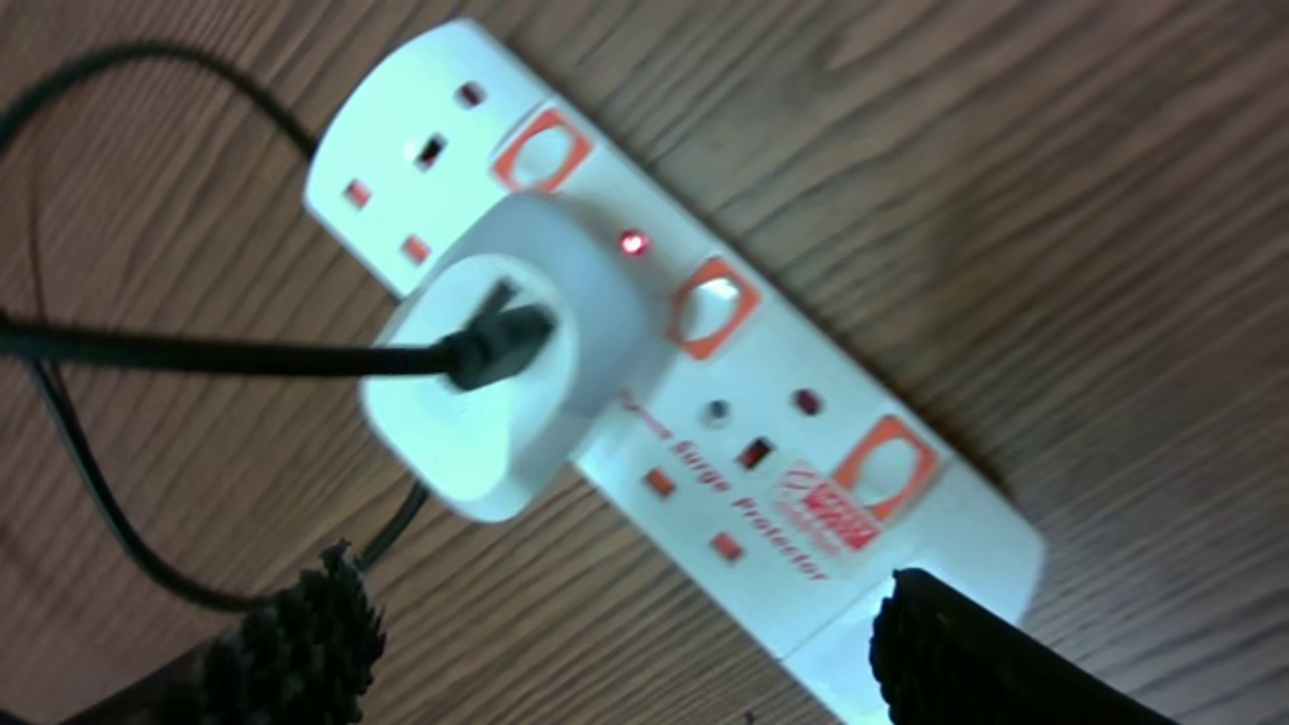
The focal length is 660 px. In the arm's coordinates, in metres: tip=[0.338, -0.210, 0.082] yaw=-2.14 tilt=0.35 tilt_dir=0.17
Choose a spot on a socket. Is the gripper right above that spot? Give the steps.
Socket: at (808, 436)
Going straight down, the gripper lands at: (704, 464)
Error right in the image ~ 0.024 m
Error up in the image ~ 0.009 m
Image right, in the arm's axes = (cos(yaw), sin(yaw)) = (cos(-2.14), sin(-2.14)) = (-0.539, -0.842)
Image up, in the arm's axes = (-sin(yaw), cos(yaw)) = (0.842, -0.539)
Move = error right * image right + error up * image up = 0.024 * (-0.539, -0.842) + 0.009 * (0.842, -0.539) = (-0.005, -0.025) m
Target = tip + move = (0.338, -0.210) + (-0.005, -0.025) = (0.333, -0.235) m
Distance to move = sqrt((-0.005)**2 + (-0.025)**2) = 0.025 m
Lined up (within 0.02 m)? 0.025 >= 0.02, so no
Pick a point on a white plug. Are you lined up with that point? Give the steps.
White plug: at (478, 444)
Going straight down, the gripper lands at: (704, 464)
Error right in the image ~ -0.041 m
Error up in the image ~ 0.012 m
Image right, in the arm's axes = (cos(yaw), sin(yaw)) = (cos(-2.14), sin(-2.14)) = (-0.539, -0.842)
Image up, in the arm's axes = (-sin(yaw), cos(yaw)) = (0.842, -0.539)
Move = error right * image right + error up * image up = -0.041 * (-0.539, -0.842) + 0.012 * (0.842, -0.539) = (0.032, 0.028) m
Target = tip + move = (0.338, -0.210) + (0.032, 0.028) = (0.370, -0.182) m
Distance to move = sqrt(0.032**2 + 0.028**2) = 0.043 m
Lined up (within 0.02 m)? 0.043 >= 0.02, so no
